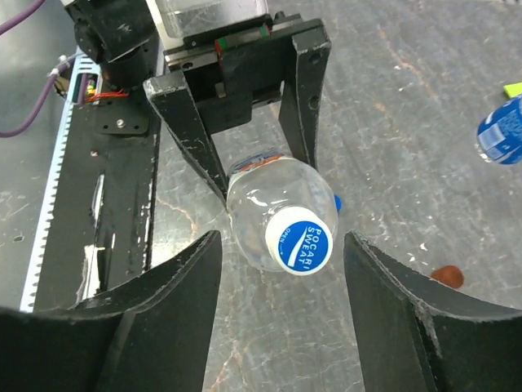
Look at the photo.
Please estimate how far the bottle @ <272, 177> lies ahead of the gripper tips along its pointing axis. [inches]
2.2 in forward.
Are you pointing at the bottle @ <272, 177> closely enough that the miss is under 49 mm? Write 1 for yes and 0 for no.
1
